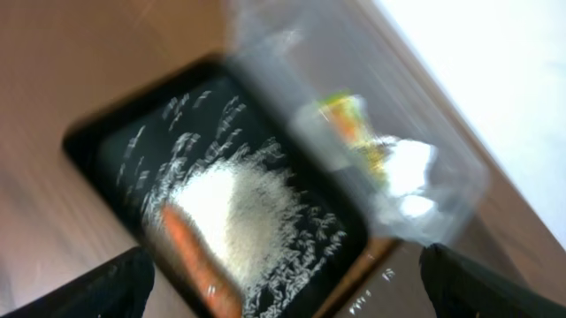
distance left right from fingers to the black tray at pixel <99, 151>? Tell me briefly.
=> Estimate: 18.2 cm left.
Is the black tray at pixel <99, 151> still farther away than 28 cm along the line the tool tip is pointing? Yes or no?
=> No
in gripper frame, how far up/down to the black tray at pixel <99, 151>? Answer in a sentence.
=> Shift 4.4 cm down.
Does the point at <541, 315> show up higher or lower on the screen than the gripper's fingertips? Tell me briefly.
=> The point at <541, 315> is lower in the image.
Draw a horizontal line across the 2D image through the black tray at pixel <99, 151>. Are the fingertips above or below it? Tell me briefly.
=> In the 2D image, the fingertips are below the black tray at pixel <99, 151>.
